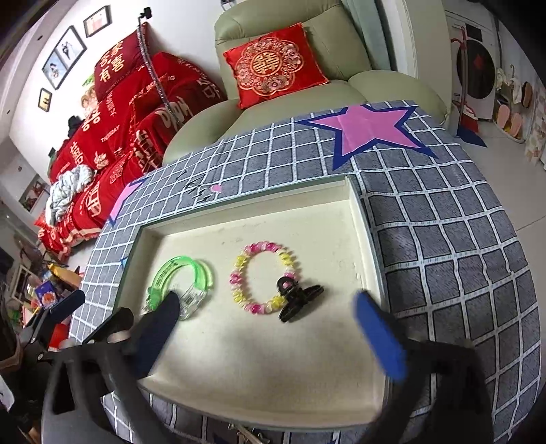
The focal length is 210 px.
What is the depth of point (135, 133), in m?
0.741
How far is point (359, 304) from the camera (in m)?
0.101
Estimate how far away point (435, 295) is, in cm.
12.9
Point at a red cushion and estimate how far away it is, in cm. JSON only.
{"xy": [273, 65], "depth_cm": 67.9}
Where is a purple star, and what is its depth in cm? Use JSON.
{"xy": [361, 127], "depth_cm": 28.3}
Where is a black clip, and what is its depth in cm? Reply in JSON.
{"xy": [298, 296], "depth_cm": 16.3}
